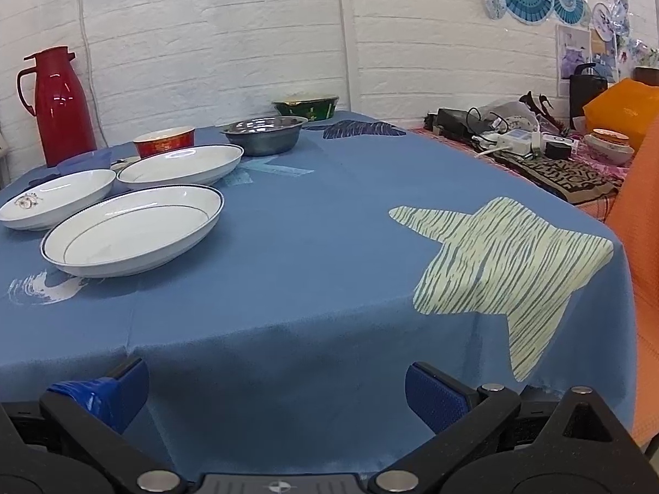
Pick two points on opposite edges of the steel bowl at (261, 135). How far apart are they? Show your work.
Real size ≈ 11.3 cm
Opposite edges: (228, 139), (299, 134)
Apparent size = sqrt((299 - 228)^2 + (139 - 134)^2) = 71 px
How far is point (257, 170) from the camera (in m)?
0.56
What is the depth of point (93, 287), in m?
0.31
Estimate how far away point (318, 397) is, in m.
0.26
